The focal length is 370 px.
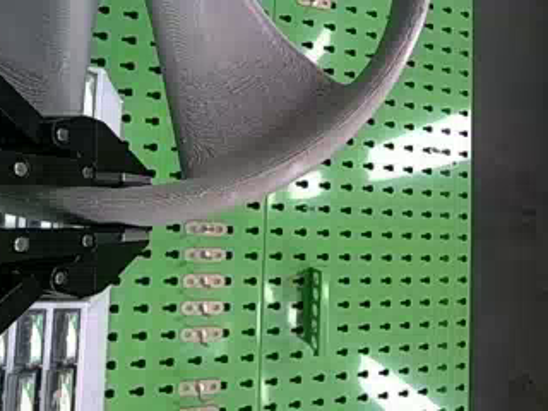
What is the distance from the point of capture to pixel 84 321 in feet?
1.696

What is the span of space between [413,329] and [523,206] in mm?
470

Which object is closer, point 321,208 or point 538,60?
point 321,208

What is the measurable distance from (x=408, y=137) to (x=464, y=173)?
16.4cm

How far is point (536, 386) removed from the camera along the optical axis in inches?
35.36

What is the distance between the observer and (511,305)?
89.8 cm

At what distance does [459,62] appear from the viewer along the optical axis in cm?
83.3

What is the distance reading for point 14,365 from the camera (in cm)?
48.9

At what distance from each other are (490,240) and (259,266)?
60.5 cm

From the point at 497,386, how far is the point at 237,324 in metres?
0.689

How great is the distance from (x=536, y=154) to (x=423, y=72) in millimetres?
424

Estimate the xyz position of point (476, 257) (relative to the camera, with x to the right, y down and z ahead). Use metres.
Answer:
(0.506, 0.130, 0.886)

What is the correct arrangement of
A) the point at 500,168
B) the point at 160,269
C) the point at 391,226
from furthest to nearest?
the point at 500,168, the point at 391,226, the point at 160,269

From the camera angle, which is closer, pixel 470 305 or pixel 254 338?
pixel 254 338

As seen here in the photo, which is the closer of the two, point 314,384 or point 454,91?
point 314,384

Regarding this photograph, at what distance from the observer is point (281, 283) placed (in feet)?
2.363

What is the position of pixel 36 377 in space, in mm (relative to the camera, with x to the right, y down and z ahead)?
(-304, 221, 488)

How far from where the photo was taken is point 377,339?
0.753 meters

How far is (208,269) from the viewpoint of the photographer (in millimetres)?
695

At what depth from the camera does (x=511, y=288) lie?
90.1cm

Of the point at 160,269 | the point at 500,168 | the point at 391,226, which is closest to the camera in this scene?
the point at 160,269

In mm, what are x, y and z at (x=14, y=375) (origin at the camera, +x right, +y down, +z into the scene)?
(-327, 216, 483)

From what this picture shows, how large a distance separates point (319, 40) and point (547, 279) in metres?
0.847
